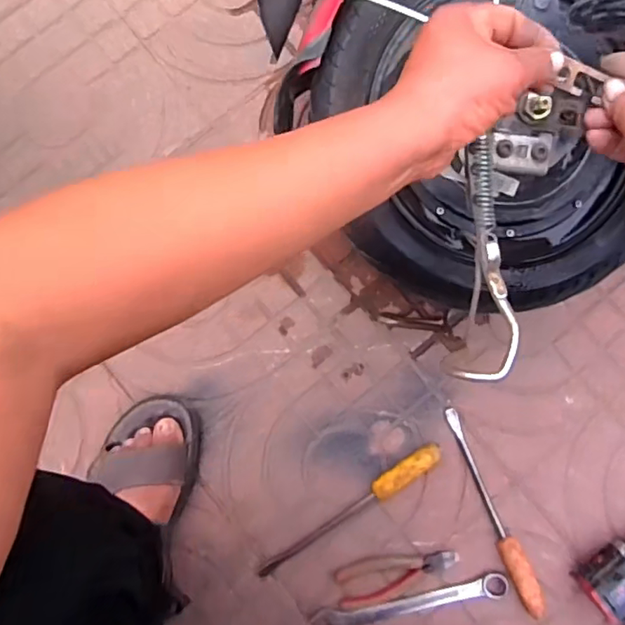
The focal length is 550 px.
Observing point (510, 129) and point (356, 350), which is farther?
point (356, 350)

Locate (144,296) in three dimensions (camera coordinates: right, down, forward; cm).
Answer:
(-7.8, -0.9, 27.4)

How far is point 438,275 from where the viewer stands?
520 mm

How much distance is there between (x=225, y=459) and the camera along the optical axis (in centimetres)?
70.9

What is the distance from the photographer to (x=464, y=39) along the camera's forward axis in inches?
12.60

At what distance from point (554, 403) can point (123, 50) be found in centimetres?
73.3

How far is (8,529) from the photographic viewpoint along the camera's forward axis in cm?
21.5

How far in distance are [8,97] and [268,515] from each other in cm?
64.5

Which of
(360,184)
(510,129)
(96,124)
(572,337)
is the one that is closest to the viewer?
(360,184)

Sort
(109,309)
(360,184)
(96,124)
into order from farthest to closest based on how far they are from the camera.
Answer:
(96,124)
(360,184)
(109,309)

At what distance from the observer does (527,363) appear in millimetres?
697

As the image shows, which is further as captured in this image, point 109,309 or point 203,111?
point 203,111

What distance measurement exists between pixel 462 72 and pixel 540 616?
641 millimetres

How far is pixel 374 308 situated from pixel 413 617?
380mm

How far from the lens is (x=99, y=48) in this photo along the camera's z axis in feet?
2.484

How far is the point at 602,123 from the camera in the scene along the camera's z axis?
1.232 feet

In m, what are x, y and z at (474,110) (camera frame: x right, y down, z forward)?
(0.097, -0.119, 0.313)

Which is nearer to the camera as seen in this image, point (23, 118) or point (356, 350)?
point (356, 350)

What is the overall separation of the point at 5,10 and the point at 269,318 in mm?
562

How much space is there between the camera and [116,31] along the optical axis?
0.752 meters

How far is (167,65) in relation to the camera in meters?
0.736

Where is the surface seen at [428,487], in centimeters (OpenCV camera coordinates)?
(15.0, 21.7, 69.3)

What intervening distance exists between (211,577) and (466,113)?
2.037 feet
